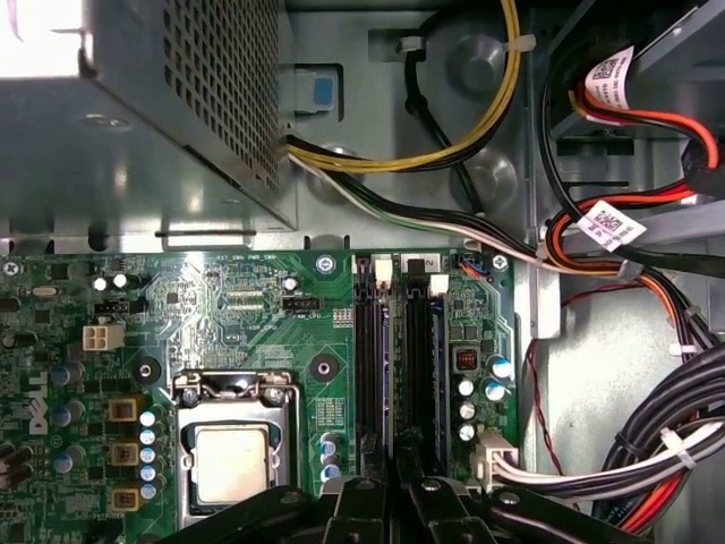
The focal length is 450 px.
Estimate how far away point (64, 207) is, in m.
0.128
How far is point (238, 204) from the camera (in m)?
0.127
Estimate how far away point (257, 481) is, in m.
0.181
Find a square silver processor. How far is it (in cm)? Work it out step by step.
Pixel: (230, 470)
Endpoints: (194, 464), (267, 464)
Apparent span = 267 − 194 = 73 px
True span ≈ 3.0 cm
Distance from the camera = focal length × true span ÷ apparent span = 450 × 3.0 ÷ 73 = 18.5 cm
